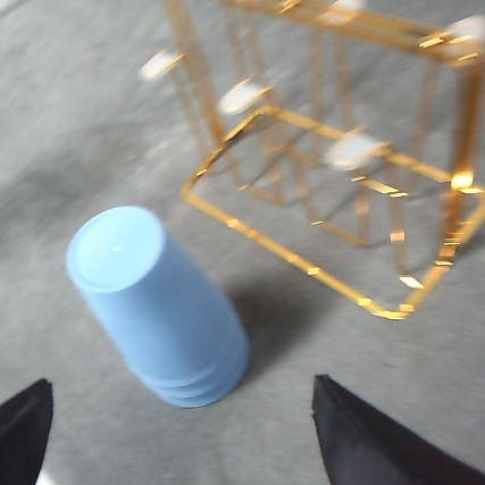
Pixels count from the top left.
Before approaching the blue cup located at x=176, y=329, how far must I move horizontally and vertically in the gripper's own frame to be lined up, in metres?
left 0.004 metres and down 0.070 metres
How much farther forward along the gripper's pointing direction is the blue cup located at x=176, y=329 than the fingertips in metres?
approx. 0.165 metres
